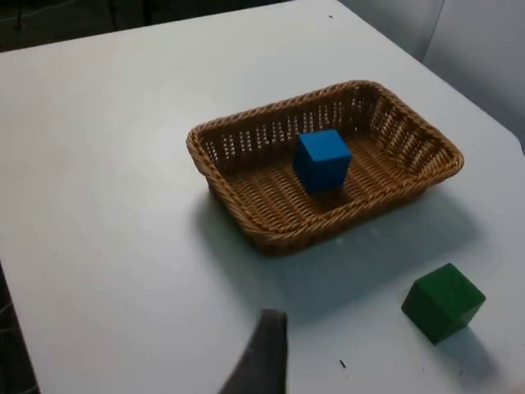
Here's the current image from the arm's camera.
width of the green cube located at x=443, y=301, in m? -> It measures about 0.068 metres.
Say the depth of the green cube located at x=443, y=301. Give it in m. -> The camera is 0.469 metres from the green cube located at x=443, y=301.
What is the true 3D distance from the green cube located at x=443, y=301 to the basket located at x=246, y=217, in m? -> I get 0.202 metres.
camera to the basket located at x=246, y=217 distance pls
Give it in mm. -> 494 millimetres, roughly.
